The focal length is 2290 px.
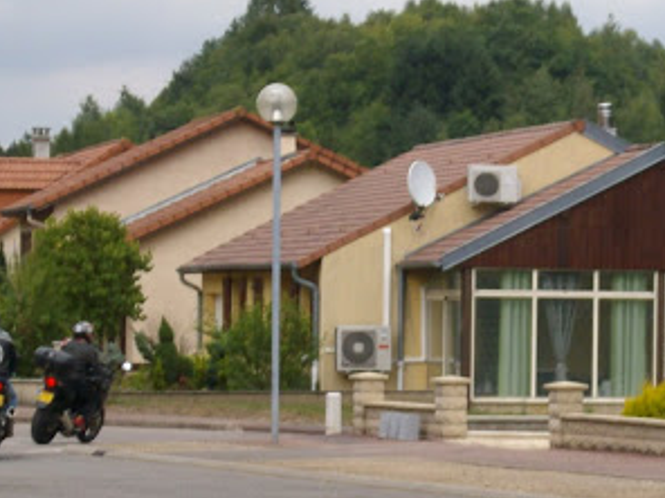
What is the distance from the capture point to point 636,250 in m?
47.6

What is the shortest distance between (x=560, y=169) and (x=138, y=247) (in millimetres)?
10292

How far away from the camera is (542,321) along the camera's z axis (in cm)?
4724

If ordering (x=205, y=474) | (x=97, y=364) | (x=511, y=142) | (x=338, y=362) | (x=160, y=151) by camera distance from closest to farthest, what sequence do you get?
(x=205, y=474) → (x=97, y=364) → (x=338, y=362) → (x=511, y=142) → (x=160, y=151)

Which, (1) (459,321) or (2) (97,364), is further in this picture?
(1) (459,321)

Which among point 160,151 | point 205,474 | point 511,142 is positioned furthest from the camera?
point 160,151

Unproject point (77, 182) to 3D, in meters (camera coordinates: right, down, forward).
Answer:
(-7.21, -1.88, 65.46)

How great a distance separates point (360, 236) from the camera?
161ft

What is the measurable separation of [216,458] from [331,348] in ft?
59.8

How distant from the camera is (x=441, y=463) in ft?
96.9

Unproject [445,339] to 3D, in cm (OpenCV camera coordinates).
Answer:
(239, 192, 4831)

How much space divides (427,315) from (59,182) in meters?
23.2

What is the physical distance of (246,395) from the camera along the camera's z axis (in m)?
46.0

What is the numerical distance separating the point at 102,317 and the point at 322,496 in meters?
30.6

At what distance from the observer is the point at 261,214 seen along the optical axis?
2472 inches

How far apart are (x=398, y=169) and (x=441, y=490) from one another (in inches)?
1242

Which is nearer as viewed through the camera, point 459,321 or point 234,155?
point 459,321

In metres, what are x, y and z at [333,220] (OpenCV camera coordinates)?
(0.03, -0.64, 52.45)

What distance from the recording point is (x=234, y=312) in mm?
56037

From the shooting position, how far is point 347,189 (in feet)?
188

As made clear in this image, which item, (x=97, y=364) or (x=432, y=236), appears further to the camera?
(x=432, y=236)

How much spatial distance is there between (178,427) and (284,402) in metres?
3.90

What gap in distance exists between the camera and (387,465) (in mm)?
28916
